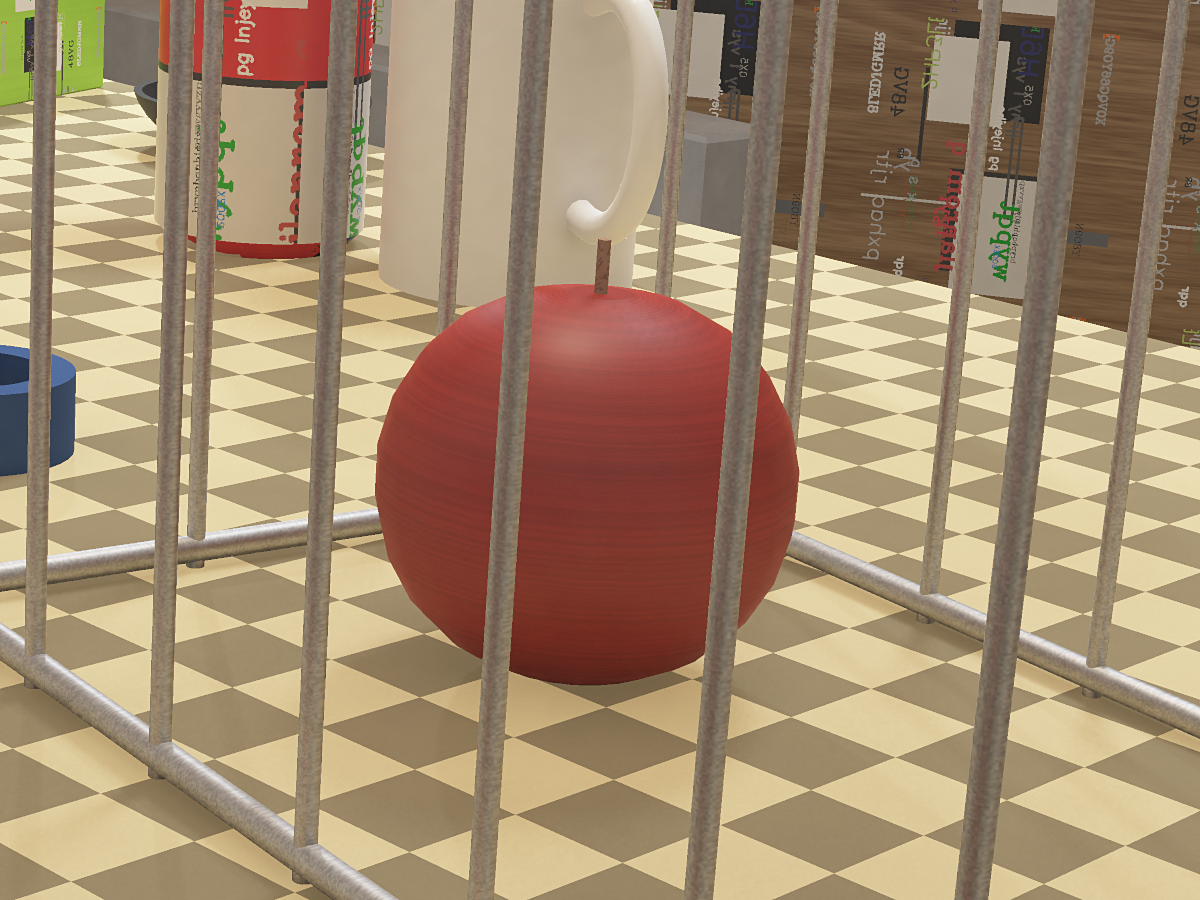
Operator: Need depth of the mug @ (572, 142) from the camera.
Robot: 819 millimetres
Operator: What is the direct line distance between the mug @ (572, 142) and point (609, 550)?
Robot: 339 millimetres
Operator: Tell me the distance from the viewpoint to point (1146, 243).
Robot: 524 millimetres
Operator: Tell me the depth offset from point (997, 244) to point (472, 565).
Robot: -2642 millimetres
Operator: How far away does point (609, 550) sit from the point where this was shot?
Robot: 498 millimetres
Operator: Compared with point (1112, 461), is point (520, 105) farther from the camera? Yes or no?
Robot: No
